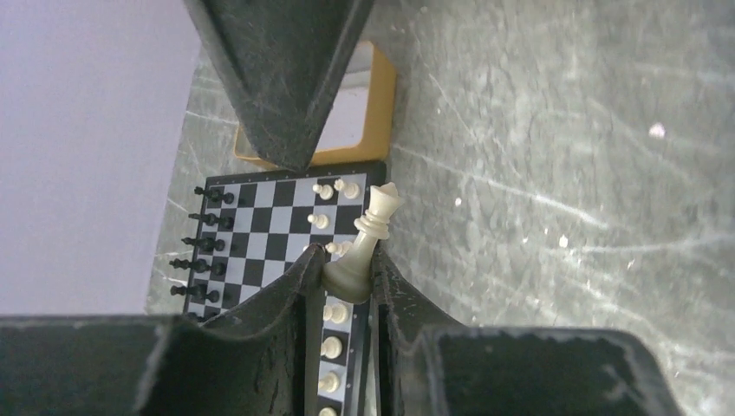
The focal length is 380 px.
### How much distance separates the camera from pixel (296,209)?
0.430 meters

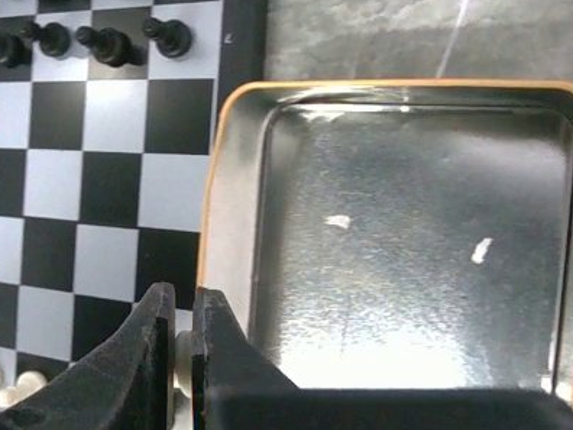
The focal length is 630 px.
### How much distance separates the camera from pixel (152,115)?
0.265 meters

